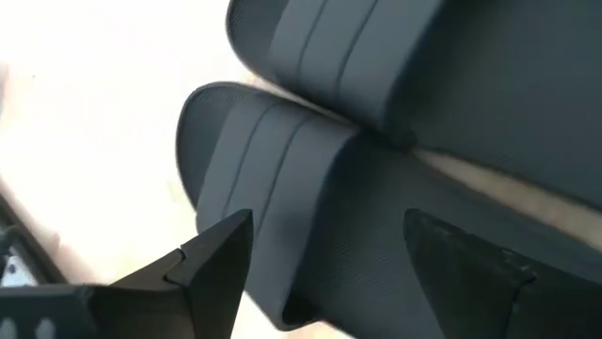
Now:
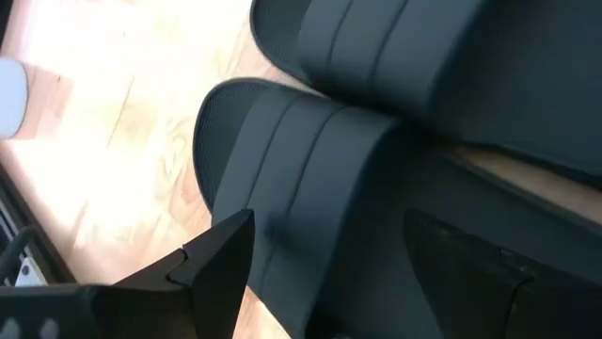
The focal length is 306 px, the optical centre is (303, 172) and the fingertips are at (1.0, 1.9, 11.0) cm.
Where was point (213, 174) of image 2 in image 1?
[197, 175]
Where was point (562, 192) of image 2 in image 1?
[503, 191]
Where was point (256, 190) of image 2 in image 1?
[236, 189]
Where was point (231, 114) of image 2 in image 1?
[211, 118]
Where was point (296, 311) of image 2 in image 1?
[274, 296]
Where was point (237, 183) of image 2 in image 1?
[218, 184]
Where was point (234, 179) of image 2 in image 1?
[216, 181]
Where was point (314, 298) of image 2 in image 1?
[290, 287]
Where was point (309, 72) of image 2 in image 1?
[281, 78]
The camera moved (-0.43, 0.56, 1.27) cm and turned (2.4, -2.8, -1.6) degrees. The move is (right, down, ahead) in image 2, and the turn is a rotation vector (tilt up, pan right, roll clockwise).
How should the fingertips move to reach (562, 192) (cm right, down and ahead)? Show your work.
Same point in image 1: (503, 191)
Lens distortion: small
Without the rotation = (503, 191) rotated by (-2.4, 2.8, 1.6) degrees = (525, 211)
Parallax in x = 525 - 562 = -37 px
Pixels from centre = 525 - 303 = 222 px
Depth = (focal length × move right - pixels from centre × move ahead) / parallax = (306 × (-0.43) - 222 × 1.27) / (-37) = (-131.58 - 281.94) / (-37) = -413.52 / (-37) = 11.2 cm
Right of the camera = (x - centre x) × depth / focal length = (562 - 303) × 11.2 / 306 = 9.5 cm
Down from the camera = (y - centre y) × depth / focal length = (192 - 172) × 11.2 / 306 = 0.7 cm
From the fingertips = (right, down, depth) - fingertips = (9.5, 0.7, 11.2) - (1.0, 1.9, 11.0) = (8.5, -1.2, 0.2) cm
Between the fingers? no
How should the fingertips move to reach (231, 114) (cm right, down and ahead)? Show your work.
Same point in image 1: (211, 118)
Lens distortion: small
Without the rotation = (211, 118) rotated by (-2.4, 2.8, 1.6) degrees = (229, 129)
Parallax in y = 129 - 114 = 15 px
Pixels from centre = 129 - 172 = -43 px
Depth = (focal length × move down - pixels from centre × move ahead) / parallax = (306 × 0.56 - (-43) × 1.27) / 15 = (171.36 - (-54.61)) / 15 = 225.97 / 15 = 15.1 cm
Right of the camera = (x - centre x) × depth / focal length = (231 - 303) × 15.1 / 306 = -3.6 cm
Down from the camera = (y - centre y) × depth / focal length = (114 - 172) × 15.1 / 306 = -2.9 cm
From the fingertips = (right, down, depth) - fingertips = (-3.6, -2.9, 15.1) - (1.0, 1.9, 11.0) = (-4.6, -4.8, 4.1) cm
Between the fingers? no
